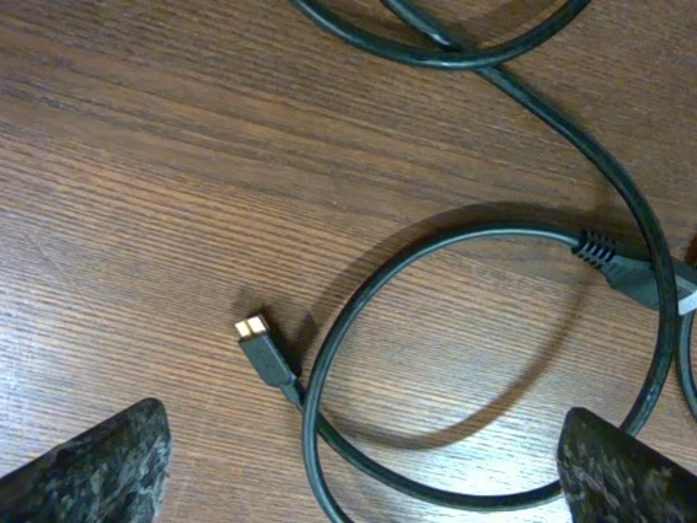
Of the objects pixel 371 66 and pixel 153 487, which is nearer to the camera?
pixel 153 487

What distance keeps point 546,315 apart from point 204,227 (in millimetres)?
131

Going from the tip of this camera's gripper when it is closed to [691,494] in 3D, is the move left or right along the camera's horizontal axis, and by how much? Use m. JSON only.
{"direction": "right", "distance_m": 0.042}

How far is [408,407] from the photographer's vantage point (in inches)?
7.16

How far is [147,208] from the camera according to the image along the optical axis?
0.526 feet

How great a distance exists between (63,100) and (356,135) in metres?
0.093

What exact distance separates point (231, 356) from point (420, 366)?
7.0 cm

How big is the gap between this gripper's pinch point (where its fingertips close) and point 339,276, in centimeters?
8.0

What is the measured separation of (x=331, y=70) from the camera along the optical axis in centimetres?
15.6

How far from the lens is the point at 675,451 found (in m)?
0.196

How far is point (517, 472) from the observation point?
0.627 ft

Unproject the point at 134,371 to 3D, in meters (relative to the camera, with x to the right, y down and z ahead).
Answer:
(-0.076, 0.039, 0.171)

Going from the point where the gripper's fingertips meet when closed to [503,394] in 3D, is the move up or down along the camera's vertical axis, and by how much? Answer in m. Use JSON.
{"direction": "down", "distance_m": 0.019}

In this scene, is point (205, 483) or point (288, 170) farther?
point (205, 483)

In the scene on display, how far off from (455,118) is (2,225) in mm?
154

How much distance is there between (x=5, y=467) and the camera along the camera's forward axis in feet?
0.575

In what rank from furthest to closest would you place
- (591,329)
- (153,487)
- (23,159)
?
(591,329)
(23,159)
(153,487)

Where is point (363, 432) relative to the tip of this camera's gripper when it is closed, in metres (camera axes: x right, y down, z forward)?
(0.002, 0.032, 0.087)

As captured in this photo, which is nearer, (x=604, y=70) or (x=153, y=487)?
(x=153, y=487)

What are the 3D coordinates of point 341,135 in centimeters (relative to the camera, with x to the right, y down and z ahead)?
(-0.2, -4.2, 16.0)

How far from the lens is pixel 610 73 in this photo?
16.2cm

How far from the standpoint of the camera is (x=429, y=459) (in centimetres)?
18.7

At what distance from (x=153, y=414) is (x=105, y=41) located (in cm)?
12.1

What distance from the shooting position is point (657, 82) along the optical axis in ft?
0.539

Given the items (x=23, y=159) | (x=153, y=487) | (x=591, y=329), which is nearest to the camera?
(x=153, y=487)

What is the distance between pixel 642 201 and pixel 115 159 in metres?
0.181

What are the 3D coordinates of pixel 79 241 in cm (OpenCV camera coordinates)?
(-8.9, -0.7, 16.1)
